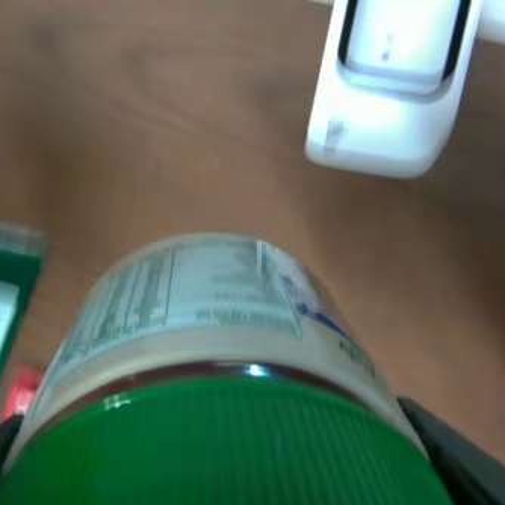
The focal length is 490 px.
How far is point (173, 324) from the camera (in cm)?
7.3
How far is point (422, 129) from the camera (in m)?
0.315
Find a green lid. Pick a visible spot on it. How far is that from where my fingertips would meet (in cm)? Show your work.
Where the fingertips would meet: pixel (200, 449), depth: about 9.5 cm
Green lid: pixel (203, 460), depth: about 5.3 cm
Forward = object depth - fingertip depth = 5.3 - 9.5 = -4.2 cm
Right of the fingertips: about 0.0 cm
Down from the fingertips: about -1.4 cm
Straight-line distance = sqrt(forward^2 + right^2 + down^2) = sqrt((-4.2)^2 + 0.0^2 + (-1.4)^2) = 4.4 cm
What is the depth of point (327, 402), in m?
0.062
